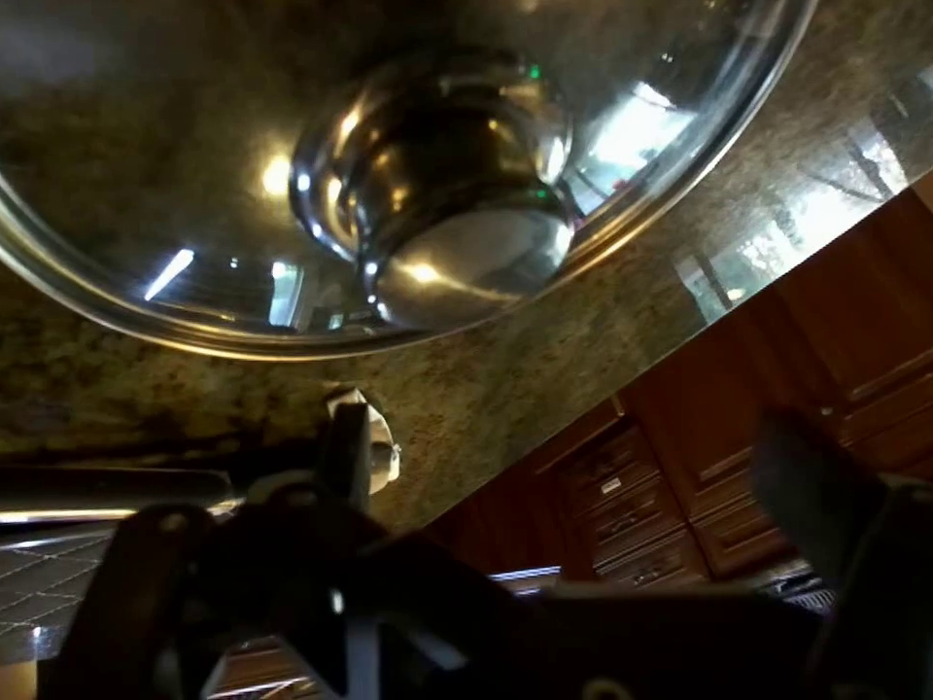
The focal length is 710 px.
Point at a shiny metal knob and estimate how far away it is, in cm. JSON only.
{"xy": [429, 166], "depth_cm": 13.3}
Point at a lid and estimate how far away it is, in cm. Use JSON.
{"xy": [376, 191], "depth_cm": 13.6}
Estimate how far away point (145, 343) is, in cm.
22.9
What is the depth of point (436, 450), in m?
0.376
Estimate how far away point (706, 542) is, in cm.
170.3
